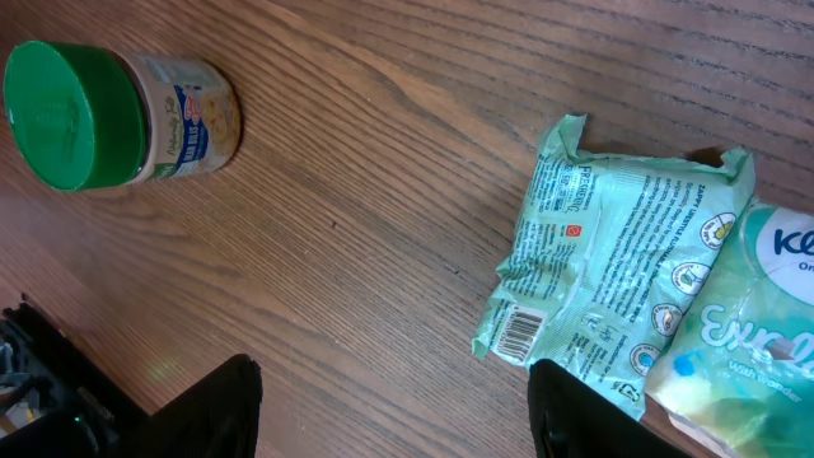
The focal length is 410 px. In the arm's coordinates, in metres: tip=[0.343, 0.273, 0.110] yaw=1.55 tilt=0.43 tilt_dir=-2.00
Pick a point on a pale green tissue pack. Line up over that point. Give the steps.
Pale green tissue pack: at (626, 222)
Where the gripper would land: (499, 243)
Error right in the picture ≈ 0.050 m
Error up in the picture ≈ 0.024 m
Picture right, in the arm's axes = (cos(yaw), sin(yaw)) = (cos(1.55), sin(1.55)) = (0.021, 1.000)
Picture up, in the arm's axes = (-sin(yaw), cos(yaw)) = (-1.000, 0.021)
Move = error right * picture right + error up * picture up = 0.050 * (0.021, 1.000) + 0.024 * (-1.000, 0.021) = (-0.023, 0.051) m
Goal = tip + move = (0.343, 0.273) + (-0.023, 0.051) = (0.320, 0.324) m
Distance to move = sqrt((-0.023)^2 + 0.051^2) = 0.056 m
Lined up before the move (within 0.02 m)? 0.056 >= 0.02, so no
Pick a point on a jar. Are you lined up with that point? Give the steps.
Jar: at (125, 118)
Where the gripper would land: (499, 243)
Error right in the picture ≈ -0.154 m
Error up in the picture ≈ 0.058 m
Picture right, in the arm's axes = (cos(yaw), sin(yaw)) = (cos(1.55), sin(1.55)) = (0.021, 1.000)
Picture up, in the arm's axes = (-sin(yaw), cos(yaw)) = (-1.000, 0.021)
Move = error right * picture right + error up * picture up = -0.154 * (0.021, 1.000) + 0.058 * (-1.000, 0.021) = (-0.061, -0.153) m
Goal = tip + move = (0.343, 0.273) + (-0.061, -0.153) = (0.282, 0.120) m
Distance to move = sqrt((-0.061)^2 + (-0.153)^2) = 0.165 m
Lined up (within 0.02 m)? 0.165 >= 0.02, so no
